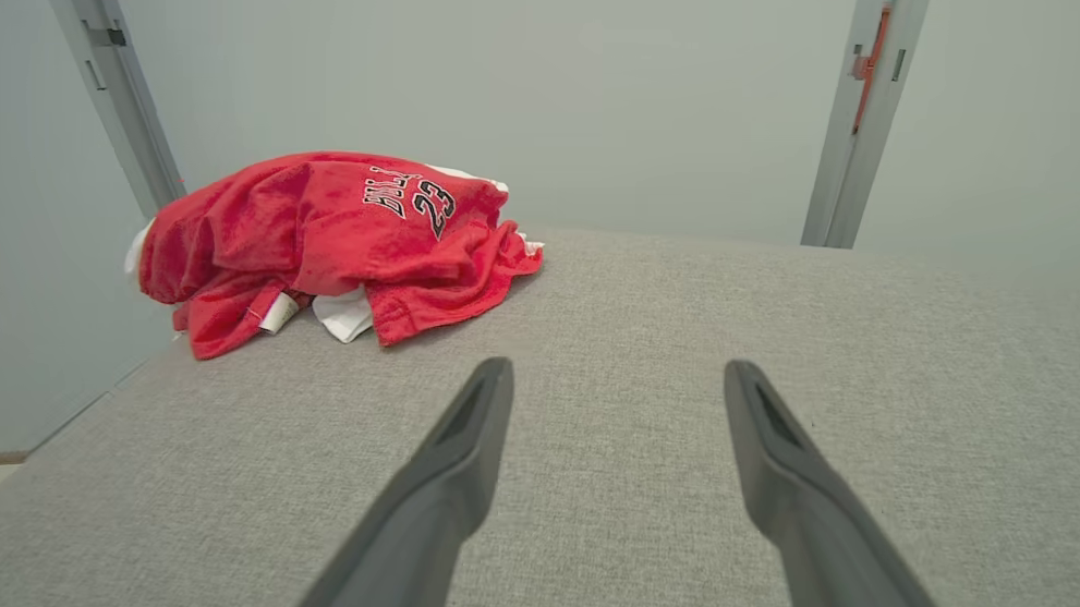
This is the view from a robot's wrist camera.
[request] Can you estimate how long the garment at (331, 239) is?
[reply] Maybe 260 mm.
[request] the garment at (331, 239) broader than 200 mm
[reply] no
[request] The garment at (331, 239) is how far from the camera?
[reply] Depth: 306 mm.
